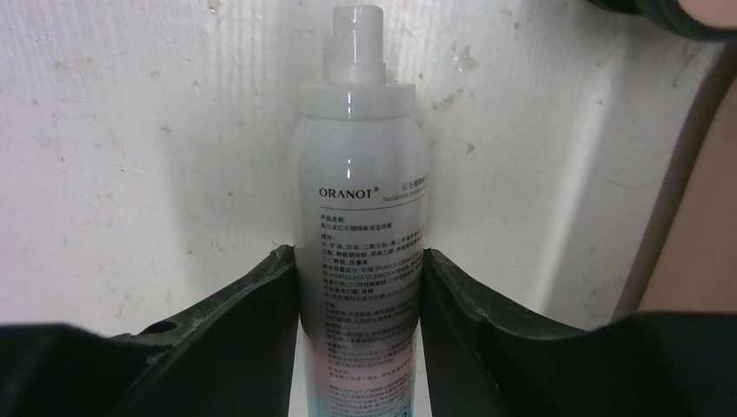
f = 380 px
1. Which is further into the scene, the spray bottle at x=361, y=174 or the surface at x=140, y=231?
the surface at x=140, y=231
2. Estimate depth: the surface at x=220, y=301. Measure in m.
about 0.089 meters
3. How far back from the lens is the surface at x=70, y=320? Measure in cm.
about 16.8 centimeters
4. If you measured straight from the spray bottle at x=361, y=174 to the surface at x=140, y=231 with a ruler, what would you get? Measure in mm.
about 108 millimeters
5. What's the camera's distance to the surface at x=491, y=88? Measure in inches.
about 5.3 inches
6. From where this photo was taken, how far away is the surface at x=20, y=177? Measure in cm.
about 14.2 centimeters
